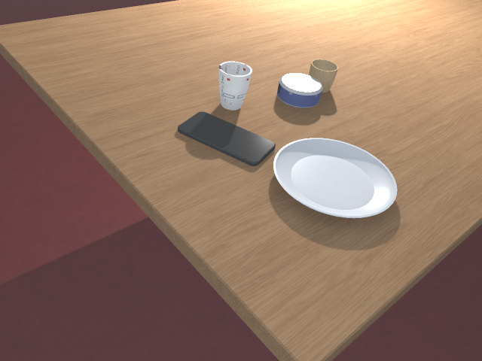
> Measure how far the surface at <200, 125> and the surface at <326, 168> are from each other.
about 22 cm
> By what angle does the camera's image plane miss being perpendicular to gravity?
about 50 degrees
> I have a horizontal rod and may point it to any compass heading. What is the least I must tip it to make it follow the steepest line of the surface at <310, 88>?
about 1 degree
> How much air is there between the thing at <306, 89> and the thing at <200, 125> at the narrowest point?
about 13 cm
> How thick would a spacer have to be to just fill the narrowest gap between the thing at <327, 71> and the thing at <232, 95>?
about 16 cm
